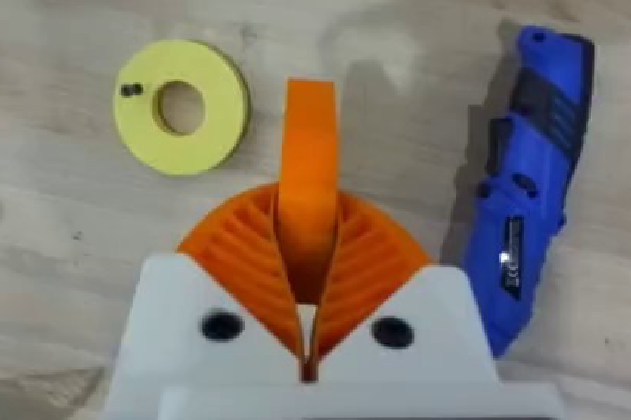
Depth to the yellow roll, please. [inches]
Answer:
15 inches.
The yellow roll: how wide, in inches?
Answer:
4 inches.
